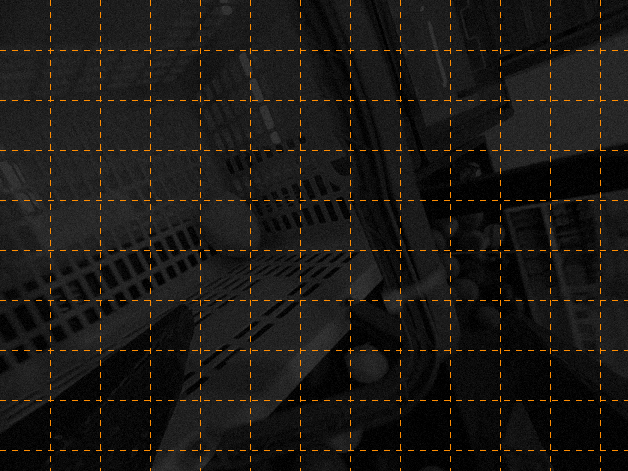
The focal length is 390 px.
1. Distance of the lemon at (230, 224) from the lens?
39.1 centimetres.
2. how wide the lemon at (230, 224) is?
5.6 centimetres.
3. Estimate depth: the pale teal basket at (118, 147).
36.7 centimetres.
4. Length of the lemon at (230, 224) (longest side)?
8.0 centimetres.
